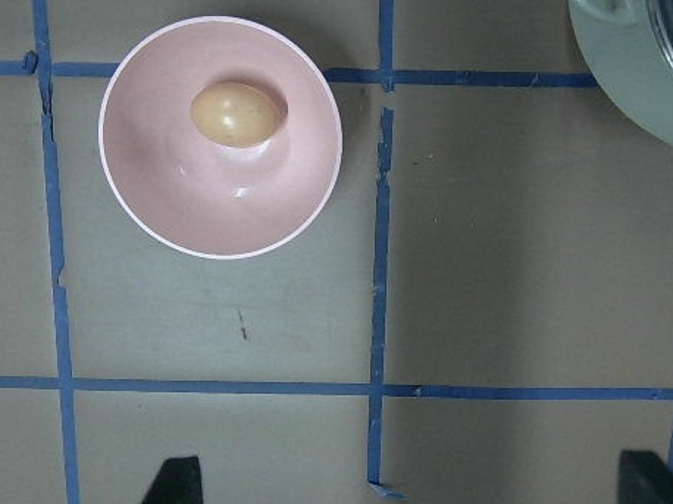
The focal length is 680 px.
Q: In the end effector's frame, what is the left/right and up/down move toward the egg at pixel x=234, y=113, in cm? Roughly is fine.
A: Go 9 cm left and 10 cm up.
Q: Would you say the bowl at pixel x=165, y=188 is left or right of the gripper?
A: It's left for the bowl at pixel x=165, y=188.
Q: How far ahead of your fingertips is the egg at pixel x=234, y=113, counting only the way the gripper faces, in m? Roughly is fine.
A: Looks like 0.30 m.
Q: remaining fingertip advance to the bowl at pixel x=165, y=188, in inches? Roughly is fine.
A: 12 in ahead.
